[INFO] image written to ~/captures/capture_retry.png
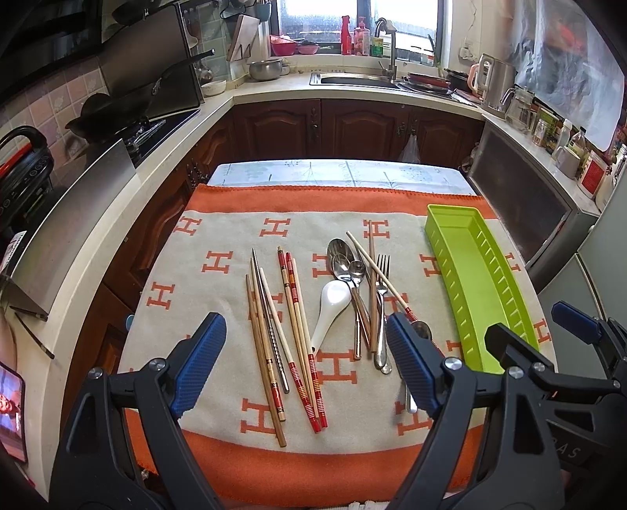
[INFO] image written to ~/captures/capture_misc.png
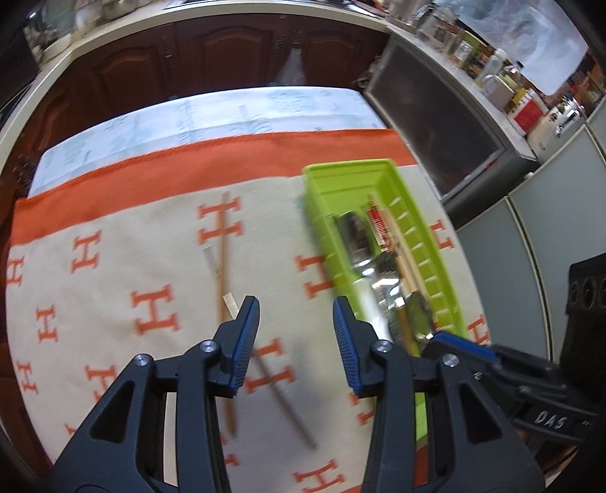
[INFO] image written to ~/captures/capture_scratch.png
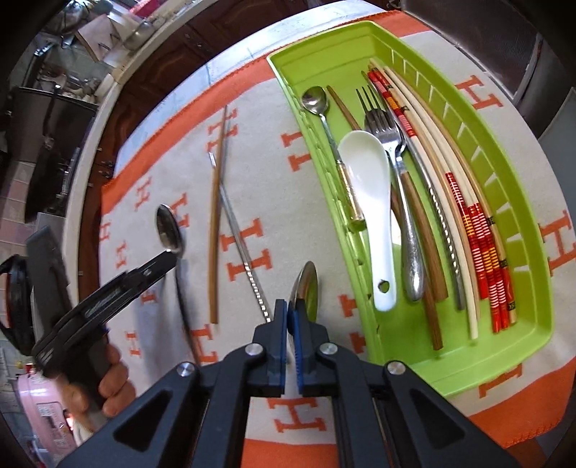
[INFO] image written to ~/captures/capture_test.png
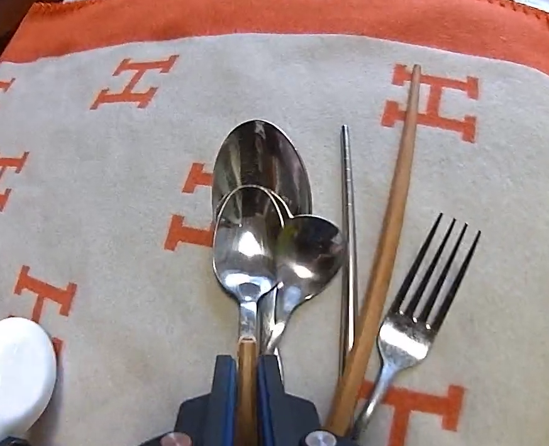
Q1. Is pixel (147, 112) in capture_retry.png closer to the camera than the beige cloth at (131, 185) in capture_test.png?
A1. no

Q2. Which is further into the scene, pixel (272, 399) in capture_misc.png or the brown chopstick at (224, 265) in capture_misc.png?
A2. the brown chopstick at (224, 265) in capture_misc.png

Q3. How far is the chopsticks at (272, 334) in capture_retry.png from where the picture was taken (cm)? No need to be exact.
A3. about 27 cm

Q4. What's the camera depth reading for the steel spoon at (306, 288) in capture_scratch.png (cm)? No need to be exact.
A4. about 12 cm

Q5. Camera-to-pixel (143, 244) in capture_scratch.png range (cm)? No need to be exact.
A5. about 25 cm

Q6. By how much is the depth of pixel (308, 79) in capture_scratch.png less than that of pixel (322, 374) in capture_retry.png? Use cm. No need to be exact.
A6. 7 cm

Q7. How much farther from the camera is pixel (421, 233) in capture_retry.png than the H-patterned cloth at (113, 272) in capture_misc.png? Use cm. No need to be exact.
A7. 20 cm

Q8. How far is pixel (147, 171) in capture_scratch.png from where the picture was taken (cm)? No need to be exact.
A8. about 28 cm

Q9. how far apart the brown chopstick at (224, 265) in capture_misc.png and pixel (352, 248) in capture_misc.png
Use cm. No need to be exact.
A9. about 12 cm

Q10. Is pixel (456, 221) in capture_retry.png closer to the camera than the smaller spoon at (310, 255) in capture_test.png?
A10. no

